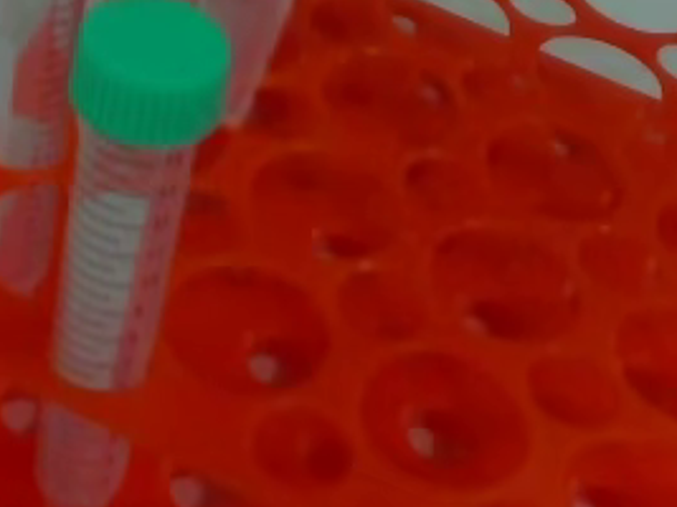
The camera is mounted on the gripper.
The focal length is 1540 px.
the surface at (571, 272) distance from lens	28 cm.
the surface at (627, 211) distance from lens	30 cm.
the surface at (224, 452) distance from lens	24 cm.
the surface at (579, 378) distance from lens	27 cm.
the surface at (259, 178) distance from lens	29 cm.
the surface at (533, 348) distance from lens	27 cm.
